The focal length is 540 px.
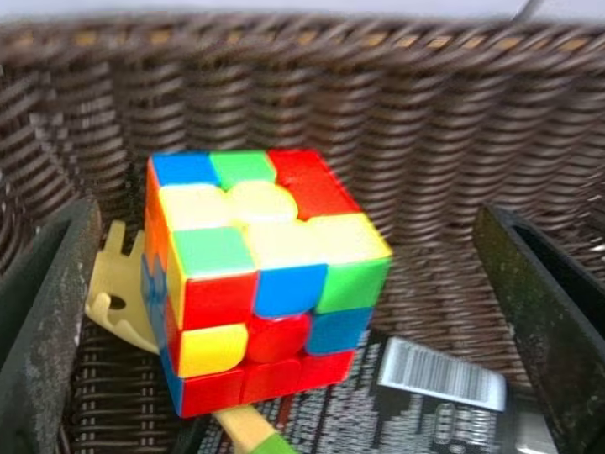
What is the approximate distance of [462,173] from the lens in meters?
0.214

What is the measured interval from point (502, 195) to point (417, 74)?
81mm

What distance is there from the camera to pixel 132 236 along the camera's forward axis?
206mm

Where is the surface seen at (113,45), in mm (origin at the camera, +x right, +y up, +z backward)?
(-53, 51, -148)

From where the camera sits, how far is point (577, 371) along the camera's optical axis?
93mm

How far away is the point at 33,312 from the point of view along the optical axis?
83 mm

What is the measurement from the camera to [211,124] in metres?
0.176

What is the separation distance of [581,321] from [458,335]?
138 millimetres

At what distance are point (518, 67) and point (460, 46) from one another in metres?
0.019

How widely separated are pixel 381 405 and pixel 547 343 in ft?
0.271

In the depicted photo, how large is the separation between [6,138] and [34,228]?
0.132 feet

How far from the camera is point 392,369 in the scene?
0.181 meters

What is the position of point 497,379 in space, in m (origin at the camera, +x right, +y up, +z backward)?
(0.062, -0.049, -0.178)

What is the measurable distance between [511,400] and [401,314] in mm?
62

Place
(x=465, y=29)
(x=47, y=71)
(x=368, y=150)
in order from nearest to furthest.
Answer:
(x=47, y=71)
(x=465, y=29)
(x=368, y=150)

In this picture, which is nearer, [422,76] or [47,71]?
[47,71]

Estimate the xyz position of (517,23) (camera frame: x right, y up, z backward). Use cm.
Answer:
(6.5, 6.2, -17.4)

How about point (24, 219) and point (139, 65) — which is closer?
point (139, 65)

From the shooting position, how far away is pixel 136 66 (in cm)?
15.4

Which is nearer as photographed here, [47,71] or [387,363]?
[47,71]

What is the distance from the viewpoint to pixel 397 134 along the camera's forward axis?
19.0cm

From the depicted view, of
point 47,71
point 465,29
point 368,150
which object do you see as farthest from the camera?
point 368,150

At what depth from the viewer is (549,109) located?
0.190 m
